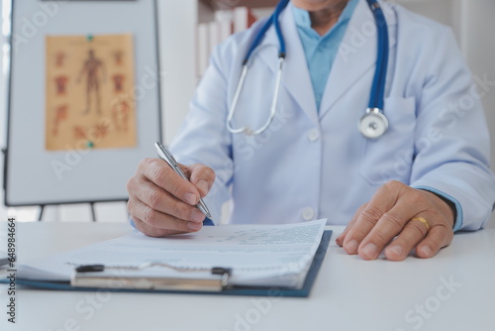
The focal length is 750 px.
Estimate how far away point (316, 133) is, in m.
0.94
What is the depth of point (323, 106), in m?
0.95
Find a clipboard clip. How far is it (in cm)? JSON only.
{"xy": [149, 282], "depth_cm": 50.8}
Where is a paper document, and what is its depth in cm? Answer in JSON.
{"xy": [200, 253], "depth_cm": 57.8}
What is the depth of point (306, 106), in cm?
94.6
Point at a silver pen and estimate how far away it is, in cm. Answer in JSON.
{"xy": [177, 169], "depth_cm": 70.9}
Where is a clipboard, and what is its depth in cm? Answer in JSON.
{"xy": [193, 286], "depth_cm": 50.4}
